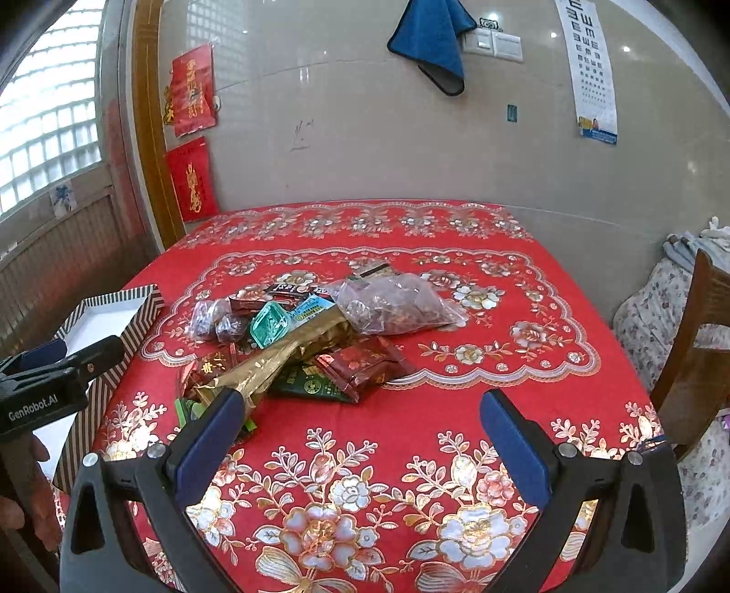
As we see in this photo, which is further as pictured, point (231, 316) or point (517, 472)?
point (231, 316)

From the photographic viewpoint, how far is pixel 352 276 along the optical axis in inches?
13.98

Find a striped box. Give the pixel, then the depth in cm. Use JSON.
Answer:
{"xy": [140, 316], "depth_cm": 29.5}

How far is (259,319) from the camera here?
0.282m

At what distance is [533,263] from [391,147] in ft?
1.488

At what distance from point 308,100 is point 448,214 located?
18.10 inches

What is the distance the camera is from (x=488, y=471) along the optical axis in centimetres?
16.6

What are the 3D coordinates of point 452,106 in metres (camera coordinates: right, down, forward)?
(0.224, -0.500, 0.540)

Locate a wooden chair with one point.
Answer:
(697, 346)

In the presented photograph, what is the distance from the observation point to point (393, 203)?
26.25 inches

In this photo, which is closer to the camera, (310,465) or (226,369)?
(310,465)

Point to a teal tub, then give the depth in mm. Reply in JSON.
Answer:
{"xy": [268, 323], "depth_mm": 272}

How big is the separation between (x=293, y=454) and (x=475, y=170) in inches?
28.93

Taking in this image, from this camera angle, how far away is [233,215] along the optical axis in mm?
707

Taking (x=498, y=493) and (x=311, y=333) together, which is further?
(x=311, y=333)

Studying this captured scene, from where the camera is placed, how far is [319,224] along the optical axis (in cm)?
57.6

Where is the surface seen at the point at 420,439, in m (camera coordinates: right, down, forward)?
(0.045, 0.102, 0.197)

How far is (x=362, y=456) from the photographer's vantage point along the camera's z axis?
0.620 ft

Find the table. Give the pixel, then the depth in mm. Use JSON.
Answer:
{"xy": [570, 319], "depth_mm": 287}

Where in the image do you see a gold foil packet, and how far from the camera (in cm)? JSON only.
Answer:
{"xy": [278, 356], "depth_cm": 22.1}

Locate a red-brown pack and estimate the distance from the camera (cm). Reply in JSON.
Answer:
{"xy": [366, 364], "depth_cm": 22.6}

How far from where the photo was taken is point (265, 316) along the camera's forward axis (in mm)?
279

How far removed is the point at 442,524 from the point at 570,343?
0.242m
